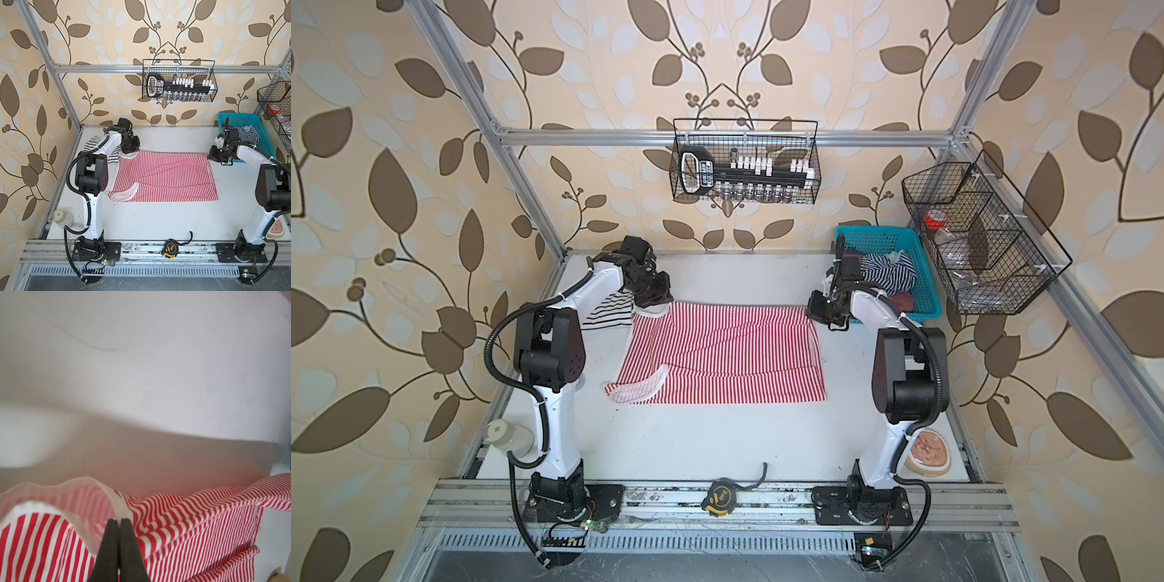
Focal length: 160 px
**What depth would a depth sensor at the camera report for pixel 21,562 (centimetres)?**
12.9 cm.

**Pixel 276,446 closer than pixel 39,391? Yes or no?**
No.

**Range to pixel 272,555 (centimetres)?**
52.6 cm.

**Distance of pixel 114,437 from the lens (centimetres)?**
16.7 cm.

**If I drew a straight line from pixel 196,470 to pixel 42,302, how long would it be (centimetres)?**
25.3 cm.

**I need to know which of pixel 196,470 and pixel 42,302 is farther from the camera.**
Pixel 196,470.

